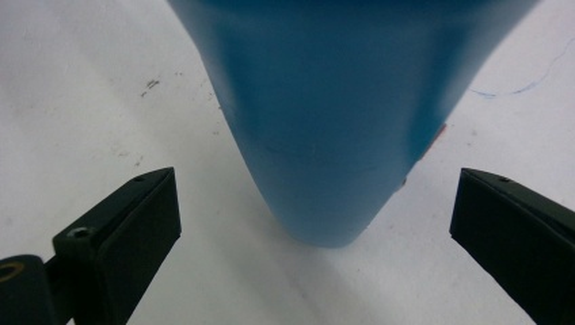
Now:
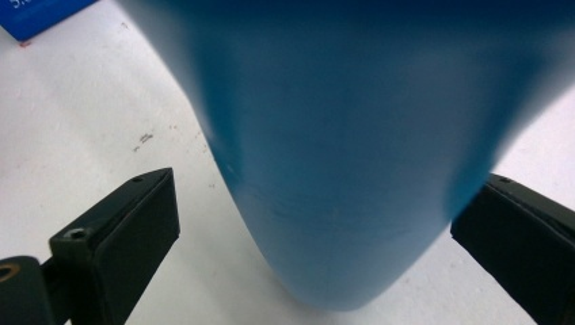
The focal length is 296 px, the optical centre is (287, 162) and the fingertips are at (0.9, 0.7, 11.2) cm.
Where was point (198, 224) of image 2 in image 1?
[202, 167]
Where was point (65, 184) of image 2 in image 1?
[78, 126]
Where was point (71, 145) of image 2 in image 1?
[80, 88]
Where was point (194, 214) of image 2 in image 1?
[198, 159]
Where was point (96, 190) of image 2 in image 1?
[107, 132]
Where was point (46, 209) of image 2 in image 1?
[62, 148]
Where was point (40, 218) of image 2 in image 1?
[56, 157]
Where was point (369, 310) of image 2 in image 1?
[353, 250]
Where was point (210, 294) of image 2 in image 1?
[213, 230]
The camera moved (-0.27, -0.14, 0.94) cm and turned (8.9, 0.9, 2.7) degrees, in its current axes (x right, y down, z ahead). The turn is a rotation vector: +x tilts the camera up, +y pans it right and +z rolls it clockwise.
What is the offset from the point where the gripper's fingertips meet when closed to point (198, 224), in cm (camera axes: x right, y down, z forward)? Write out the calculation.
Match in image 1: (202, 167)
Lens distortion: small
Without the rotation = (202, 167) rotated by (-8.9, -0.9, -2.7) degrees = (197, 218)
Shift in y = 218 - 224 = -6 px, too small to triangulate
Depth ~ 17.0 cm
Right of the camera = (x - centre x) * depth / focal length = (198 - 287) * 17.0 / 296 = -5.1 cm
Down from the camera = (y - centre y) * depth / focal length = (224 - 162) * 17.0 / 296 = 3.6 cm
Offset = (right, down, depth) - fingertips = (-5.1, 3.6, 17.0) - (0.9, 0.7, 11.2) = (-6.0, 2.9, 5.8) cm
Between the fingers? no
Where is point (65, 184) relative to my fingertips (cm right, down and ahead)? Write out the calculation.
Match in image 1: (78, 126)
Lens distortion: small
Without the rotation = (78, 126) rotated by (-8.9, -0.9, -2.7) degrees = (71, 182)
Shift in x = 71 - 65 = 6 px, too small to triangulate
Depth ~ 19.3 cm
Right of the camera = (x - centre x) * depth / focal length = (65 - 287) * 19.3 / 296 = -14.5 cm
Down from the camera = (y - centre y) * depth / focal length = (184 - 162) * 19.3 / 296 = 1.4 cm
Offset = (right, down, depth) - fingertips = (-14.5, 1.4, 19.3) - (0.9, 0.7, 11.2) = (-15.4, 0.7, 8.1) cm
Between the fingers? no
